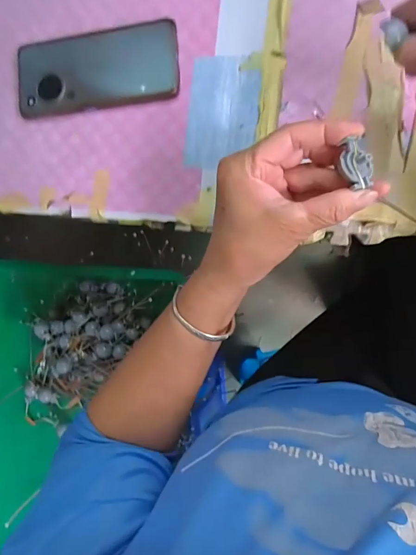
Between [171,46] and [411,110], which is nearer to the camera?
[411,110]

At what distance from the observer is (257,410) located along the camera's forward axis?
31.0 centimetres

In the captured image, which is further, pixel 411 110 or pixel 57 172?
pixel 57 172

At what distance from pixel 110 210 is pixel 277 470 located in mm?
271

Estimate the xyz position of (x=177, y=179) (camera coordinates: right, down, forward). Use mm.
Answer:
(-30, -96, 348)

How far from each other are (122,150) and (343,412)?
31.8 cm

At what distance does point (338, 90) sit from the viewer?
32.0 centimetres

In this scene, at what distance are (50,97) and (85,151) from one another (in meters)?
0.07

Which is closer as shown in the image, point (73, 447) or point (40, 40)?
point (73, 447)

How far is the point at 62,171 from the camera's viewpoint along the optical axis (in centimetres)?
36.0

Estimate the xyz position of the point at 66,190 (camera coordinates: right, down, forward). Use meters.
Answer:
(-0.143, -0.088, 0.361)

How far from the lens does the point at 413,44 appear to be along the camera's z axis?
0.737 feet

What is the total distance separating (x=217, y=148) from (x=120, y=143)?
9.9 cm

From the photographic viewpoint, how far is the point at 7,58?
377 millimetres

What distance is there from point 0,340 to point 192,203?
48.1cm

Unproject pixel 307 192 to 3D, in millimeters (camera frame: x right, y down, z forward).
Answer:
(75, -65, 268)

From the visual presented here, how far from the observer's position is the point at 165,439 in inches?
12.94

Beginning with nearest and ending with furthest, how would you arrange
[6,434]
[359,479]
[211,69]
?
1. [359,479]
2. [211,69]
3. [6,434]

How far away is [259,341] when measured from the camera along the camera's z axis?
3.407 ft

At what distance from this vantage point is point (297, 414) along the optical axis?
0.961 ft

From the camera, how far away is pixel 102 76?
356mm

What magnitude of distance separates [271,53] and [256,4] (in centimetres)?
5.1

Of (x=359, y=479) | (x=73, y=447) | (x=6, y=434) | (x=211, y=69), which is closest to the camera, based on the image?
(x=359, y=479)
